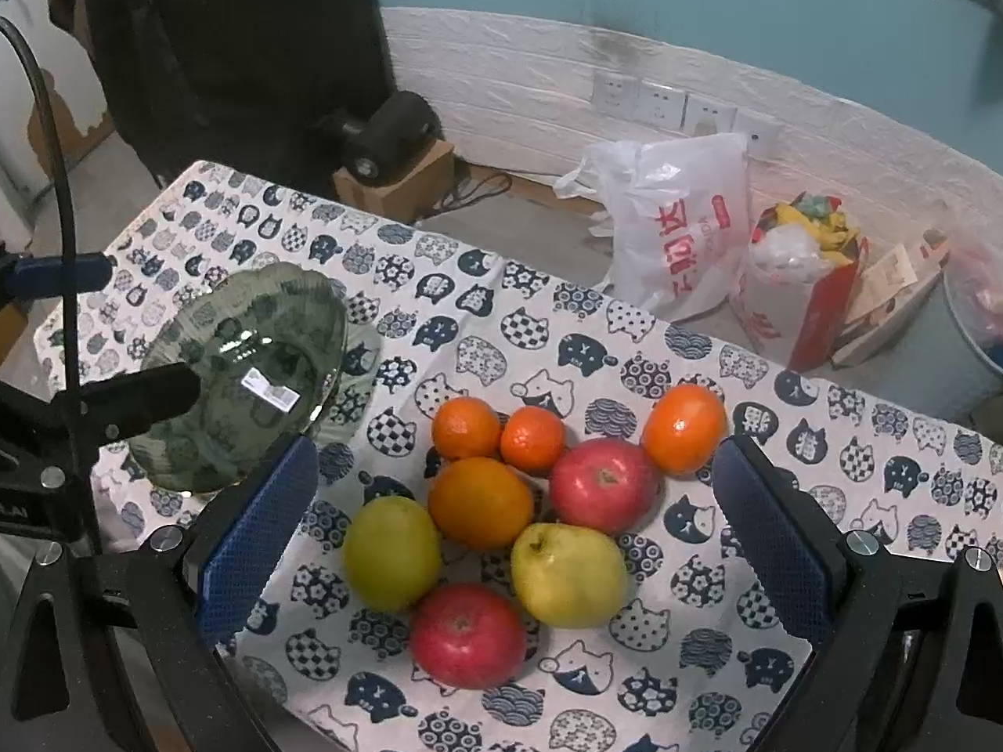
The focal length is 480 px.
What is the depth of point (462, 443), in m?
0.31
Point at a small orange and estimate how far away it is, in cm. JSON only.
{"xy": [467, 425], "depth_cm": 31.7}
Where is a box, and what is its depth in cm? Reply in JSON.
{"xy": [432, 174], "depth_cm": 104.4}
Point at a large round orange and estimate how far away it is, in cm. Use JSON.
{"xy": [480, 503], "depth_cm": 27.5}
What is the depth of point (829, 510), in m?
0.29
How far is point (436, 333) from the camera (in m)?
0.40
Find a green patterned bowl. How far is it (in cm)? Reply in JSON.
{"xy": [262, 344], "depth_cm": 44.1}
